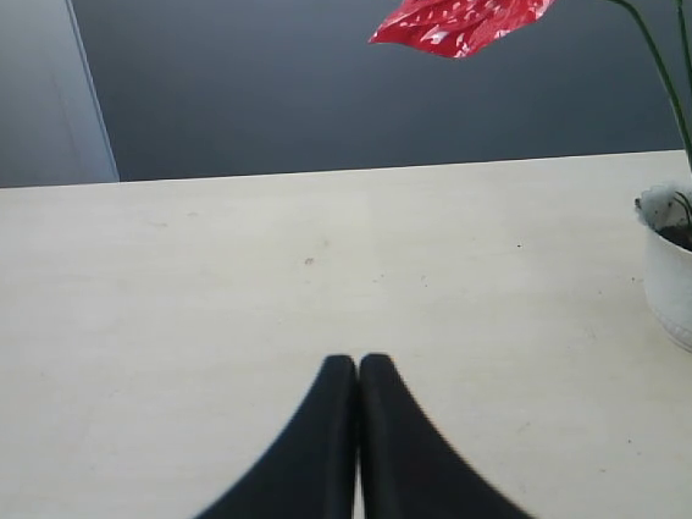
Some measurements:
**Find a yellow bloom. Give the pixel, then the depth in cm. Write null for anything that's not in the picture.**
null

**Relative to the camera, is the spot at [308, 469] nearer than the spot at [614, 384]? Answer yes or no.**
yes

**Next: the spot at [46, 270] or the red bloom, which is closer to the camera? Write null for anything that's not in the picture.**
red bloom

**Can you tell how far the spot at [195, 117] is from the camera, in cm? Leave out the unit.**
102

